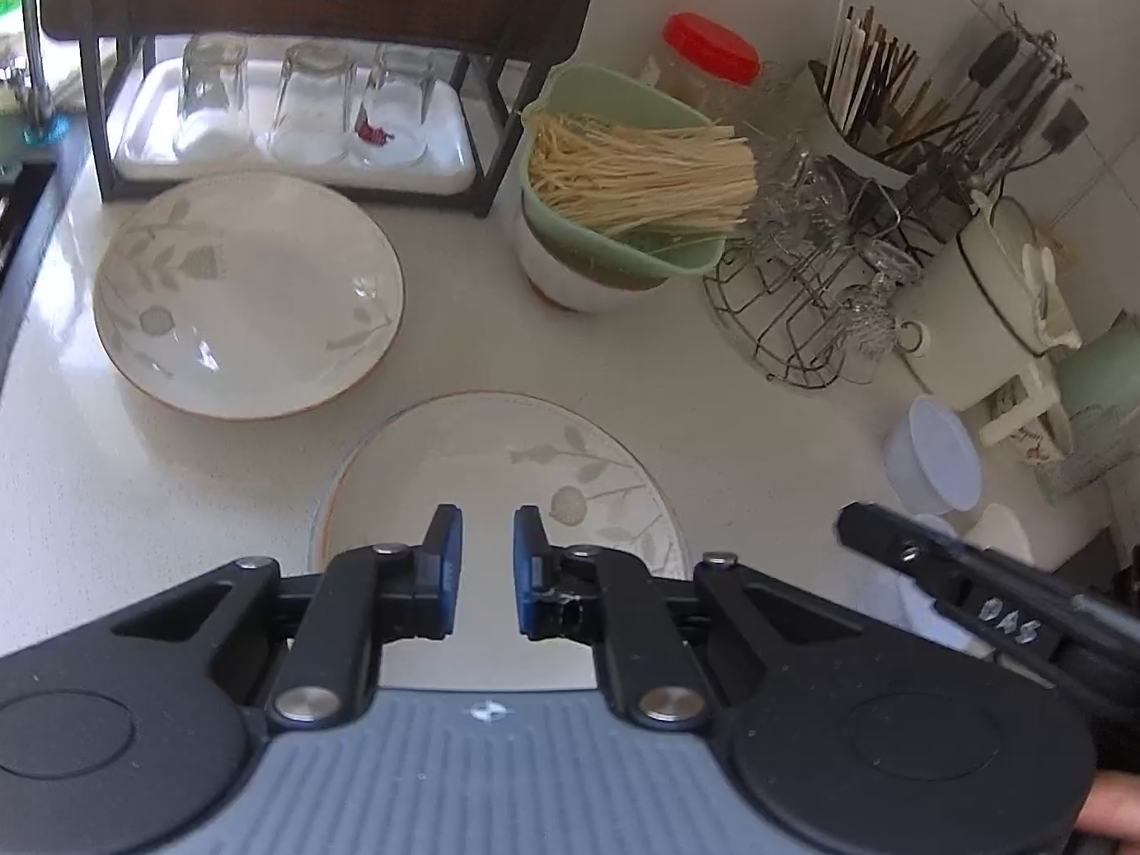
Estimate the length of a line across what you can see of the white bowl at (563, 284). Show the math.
Actual size ≈ 8.6 cm
Edges: (515, 245), (633, 303)
Apparent size = √((633 - 515)² + (303 - 245)²) = 131 px
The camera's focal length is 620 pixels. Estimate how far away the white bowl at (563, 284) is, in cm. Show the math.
Depth = focal length · actual size / apparent size = 620 · 8.6 / 131 = 40.7 cm
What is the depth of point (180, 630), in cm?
7.6
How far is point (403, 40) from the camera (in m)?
0.410
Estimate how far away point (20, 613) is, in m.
0.225
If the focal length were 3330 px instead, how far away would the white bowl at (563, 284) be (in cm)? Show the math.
Depth = focal length · actual size / apparent size = 3330 · 8.6 / 131 = 218.6 cm
